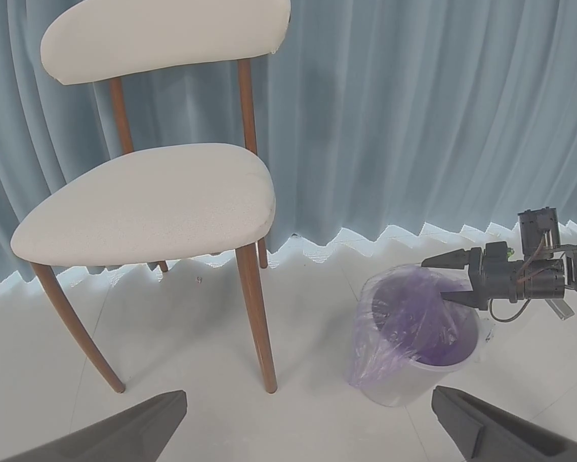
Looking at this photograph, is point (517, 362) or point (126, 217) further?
point (517, 362)

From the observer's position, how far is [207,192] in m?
0.38

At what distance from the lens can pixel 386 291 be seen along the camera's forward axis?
0.51 m

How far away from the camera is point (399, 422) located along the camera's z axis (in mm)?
474

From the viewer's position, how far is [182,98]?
0.66 meters

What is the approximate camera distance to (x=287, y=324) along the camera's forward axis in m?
0.74

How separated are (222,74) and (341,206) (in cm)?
54.9

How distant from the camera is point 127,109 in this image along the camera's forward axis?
0.61 meters

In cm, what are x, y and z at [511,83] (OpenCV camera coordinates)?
(76.4, -54.8, 68.2)

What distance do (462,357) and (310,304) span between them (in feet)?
1.60

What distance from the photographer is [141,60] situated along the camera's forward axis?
459mm

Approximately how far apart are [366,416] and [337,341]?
22.0 cm

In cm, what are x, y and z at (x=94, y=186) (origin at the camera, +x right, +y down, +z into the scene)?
(-34.4, -8.8, 41.1)

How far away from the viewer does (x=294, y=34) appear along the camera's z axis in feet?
1.98

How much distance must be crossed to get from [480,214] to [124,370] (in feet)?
4.74

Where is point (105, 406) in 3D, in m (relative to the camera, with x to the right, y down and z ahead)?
(-0.502, 0.449, 0.526)

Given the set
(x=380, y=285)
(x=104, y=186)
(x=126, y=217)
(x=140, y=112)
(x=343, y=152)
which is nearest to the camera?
(x=126, y=217)

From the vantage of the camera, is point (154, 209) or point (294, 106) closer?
point (154, 209)

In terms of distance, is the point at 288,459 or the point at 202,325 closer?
the point at 288,459

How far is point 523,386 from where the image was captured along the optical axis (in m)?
0.48

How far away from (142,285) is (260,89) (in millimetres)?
773

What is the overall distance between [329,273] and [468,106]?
76.0 centimetres

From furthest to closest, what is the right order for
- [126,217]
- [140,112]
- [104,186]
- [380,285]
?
[140,112]
[380,285]
[104,186]
[126,217]
